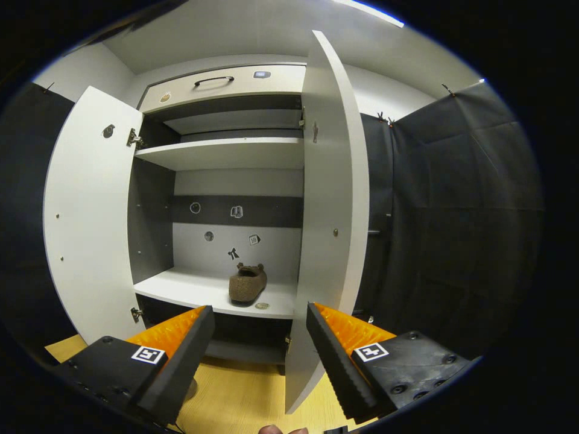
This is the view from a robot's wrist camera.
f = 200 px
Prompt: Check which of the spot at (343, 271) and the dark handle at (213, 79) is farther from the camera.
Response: dark handle at (213, 79)

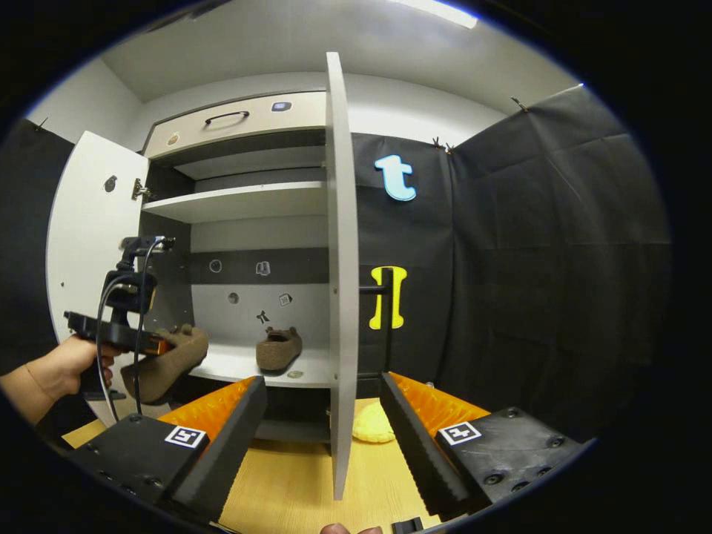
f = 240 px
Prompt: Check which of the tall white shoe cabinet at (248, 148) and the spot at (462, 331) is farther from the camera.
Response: spot at (462, 331)

